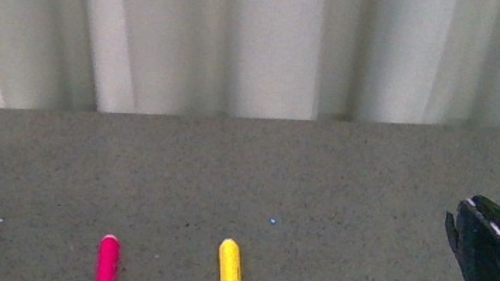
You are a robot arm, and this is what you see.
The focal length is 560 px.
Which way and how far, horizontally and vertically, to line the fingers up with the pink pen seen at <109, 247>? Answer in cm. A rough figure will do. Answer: Needs 6 cm to the left and 28 cm down to point at the pink pen seen at <109, 247>.
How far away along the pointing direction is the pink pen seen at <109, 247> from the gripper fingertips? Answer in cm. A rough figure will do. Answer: Still 26 cm.
